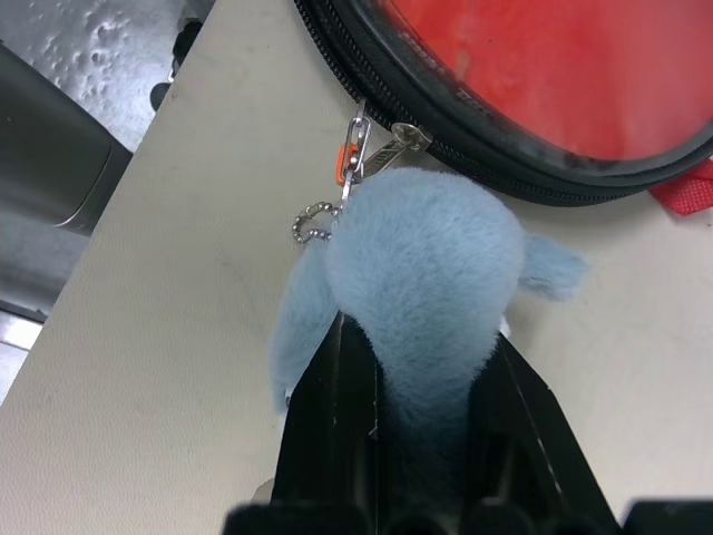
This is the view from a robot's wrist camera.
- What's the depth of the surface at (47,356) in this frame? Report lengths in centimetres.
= 12.9
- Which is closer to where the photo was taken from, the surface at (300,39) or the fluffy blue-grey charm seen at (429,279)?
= fluffy blue-grey charm seen at (429,279)
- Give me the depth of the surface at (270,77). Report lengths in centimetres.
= 14.1
